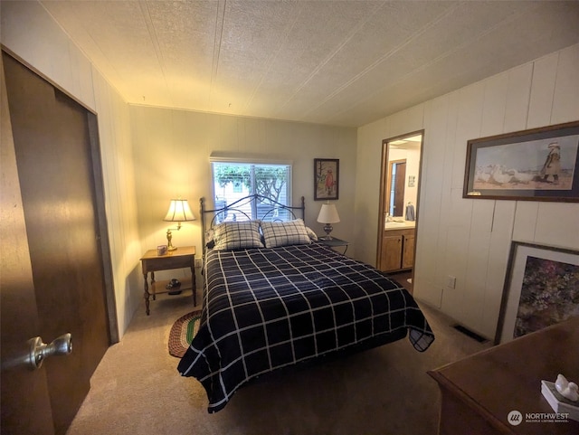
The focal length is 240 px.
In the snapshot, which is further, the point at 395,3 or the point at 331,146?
the point at 331,146

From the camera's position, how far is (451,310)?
2.62m

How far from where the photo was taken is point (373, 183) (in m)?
3.71

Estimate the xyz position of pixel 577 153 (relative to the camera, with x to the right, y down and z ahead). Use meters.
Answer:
(2.07, -0.46, 1.71)

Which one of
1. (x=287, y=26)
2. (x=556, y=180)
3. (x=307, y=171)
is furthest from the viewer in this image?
(x=307, y=171)

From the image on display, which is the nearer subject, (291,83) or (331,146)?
(291,83)

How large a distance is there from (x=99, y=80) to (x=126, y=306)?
2.15m

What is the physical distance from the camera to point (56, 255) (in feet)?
4.63

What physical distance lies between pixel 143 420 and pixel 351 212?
3578mm

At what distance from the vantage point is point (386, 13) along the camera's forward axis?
1.43 metres

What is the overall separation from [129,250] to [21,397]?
2426 mm

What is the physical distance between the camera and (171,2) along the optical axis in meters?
1.34

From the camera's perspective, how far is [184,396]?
65.8 inches

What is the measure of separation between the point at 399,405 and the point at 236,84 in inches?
117

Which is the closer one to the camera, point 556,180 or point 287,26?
point 287,26

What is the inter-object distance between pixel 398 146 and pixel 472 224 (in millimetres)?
2259

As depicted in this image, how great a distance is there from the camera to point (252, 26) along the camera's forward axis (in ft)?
5.05

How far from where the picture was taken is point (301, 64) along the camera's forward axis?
2004 millimetres

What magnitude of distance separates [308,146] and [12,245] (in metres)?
3.53

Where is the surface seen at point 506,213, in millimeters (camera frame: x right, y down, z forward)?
(1937, -32, 2129)

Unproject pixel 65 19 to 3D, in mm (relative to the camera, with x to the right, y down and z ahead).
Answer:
(-1364, -1207, 1451)

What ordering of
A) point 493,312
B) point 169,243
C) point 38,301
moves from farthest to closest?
point 169,243, point 493,312, point 38,301

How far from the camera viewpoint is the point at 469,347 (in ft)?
7.13
